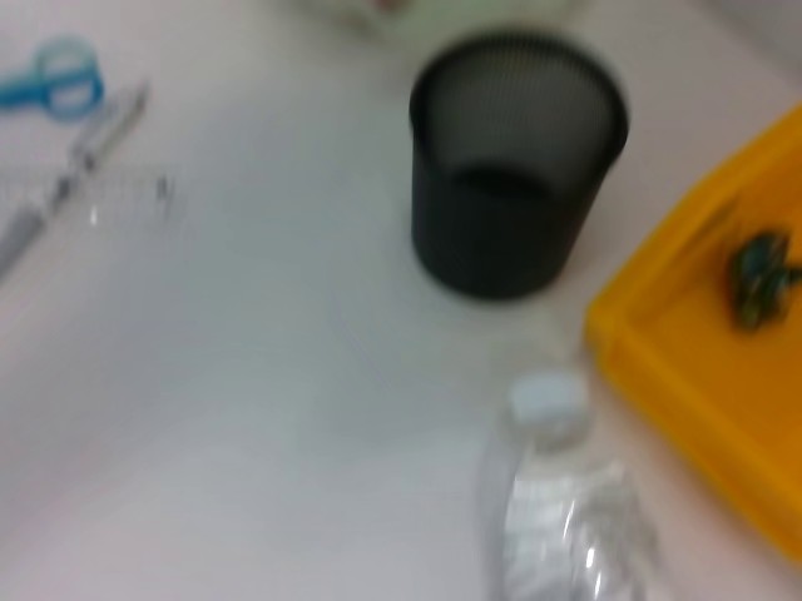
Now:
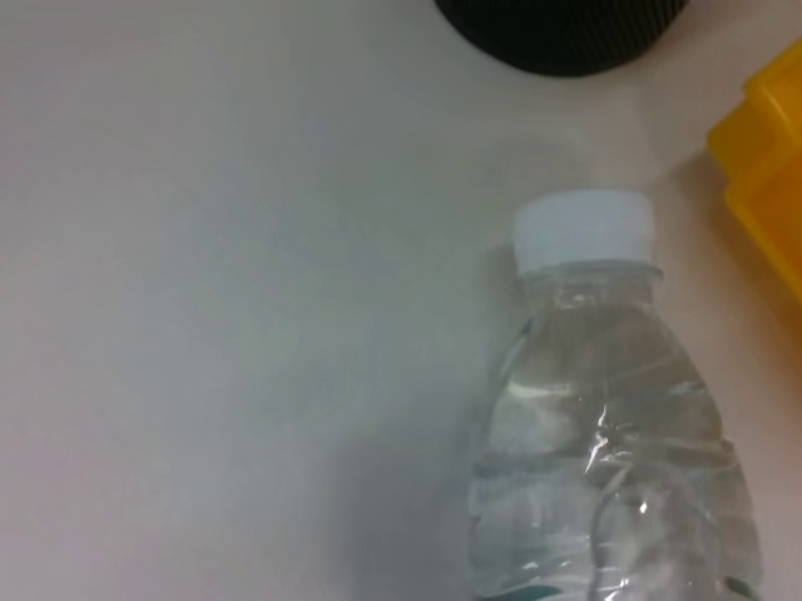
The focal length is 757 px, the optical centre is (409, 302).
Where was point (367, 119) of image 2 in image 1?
[392, 338]
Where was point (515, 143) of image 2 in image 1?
[480, 343]
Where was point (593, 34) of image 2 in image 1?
[513, 281]
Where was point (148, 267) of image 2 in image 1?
[272, 438]
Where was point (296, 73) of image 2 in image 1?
[348, 317]
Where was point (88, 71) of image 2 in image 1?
[231, 330]
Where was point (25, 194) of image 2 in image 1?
[201, 403]
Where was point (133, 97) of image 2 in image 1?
[257, 341]
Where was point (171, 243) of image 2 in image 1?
[284, 423]
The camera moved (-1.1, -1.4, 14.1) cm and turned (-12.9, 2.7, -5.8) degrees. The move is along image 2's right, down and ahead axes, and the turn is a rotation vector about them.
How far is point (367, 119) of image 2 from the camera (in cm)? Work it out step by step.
Match in image 1: (392, 338)
Lens distortion: small
Corrected for the turn = (392, 338) rotated by (12.9, -2.7, 5.8) degrees = (361, 162)
Shift in y = 162 − 119 = 43 px
Pixels from centre = 162 − 302 = -140 px
Depth = (focal length × move down − pixels from centre × move ahead) / shift = (757 × (-1.4) − (-140) × 14.1) / 43 = (-1059.8 − (-1974)) / 43 = 914.2 / 43 = 21.3 cm
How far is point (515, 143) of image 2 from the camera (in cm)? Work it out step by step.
Match in image 1: (480, 343)
Lens distortion: small
Corrected for the turn = (480, 343) rotated by (12.9, -2.7, 5.8) degrees = (449, 177)
Shift in x = 449 − 515 = -66 px
Pixels from centre = 449 − 409 = 40 px
Depth = (focal length × move right − pixels from centre × move ahead) / shift = (757 × (-1.1) − 40 × 14.1) / (-66) = (-832.7 − 564) / (-66) = -1396.7 / (-66) = 21.2 cm
